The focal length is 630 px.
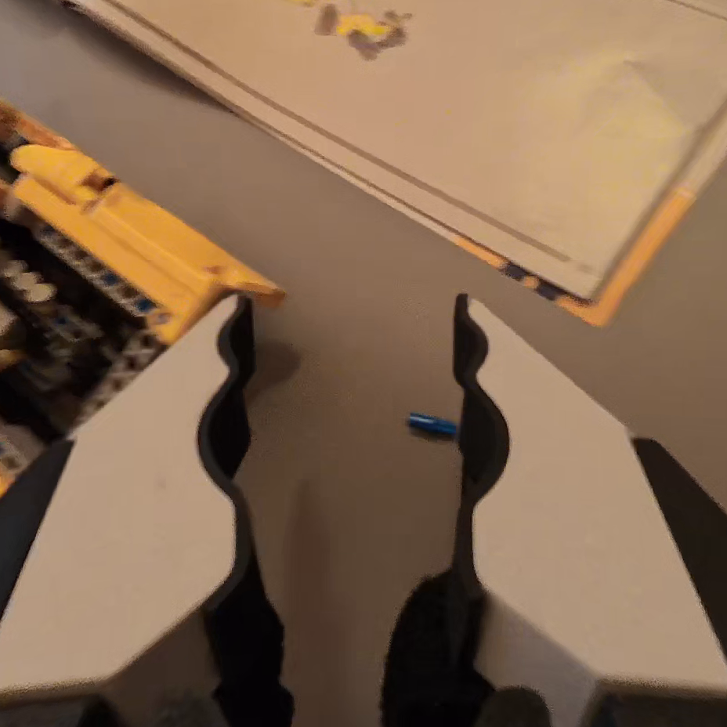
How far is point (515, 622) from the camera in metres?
0.07

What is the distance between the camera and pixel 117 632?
6.6 cm

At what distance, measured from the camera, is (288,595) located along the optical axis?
8.17 inches

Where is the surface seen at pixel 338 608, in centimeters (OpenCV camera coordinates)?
(-0.8, 7.9, 20.2)

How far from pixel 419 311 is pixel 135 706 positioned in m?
0.16

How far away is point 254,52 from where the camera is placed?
0.24 m

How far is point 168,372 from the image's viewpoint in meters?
0.11

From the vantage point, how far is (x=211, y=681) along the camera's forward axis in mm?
72

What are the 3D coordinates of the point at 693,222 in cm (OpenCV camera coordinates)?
(10.0, -4.3, 19.3)

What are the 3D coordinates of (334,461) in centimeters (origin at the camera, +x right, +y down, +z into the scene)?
(-1.0, 3.3, 21.2)

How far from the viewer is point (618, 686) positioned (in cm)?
6.2

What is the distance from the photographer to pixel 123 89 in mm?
265

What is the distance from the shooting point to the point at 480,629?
0.07 metres
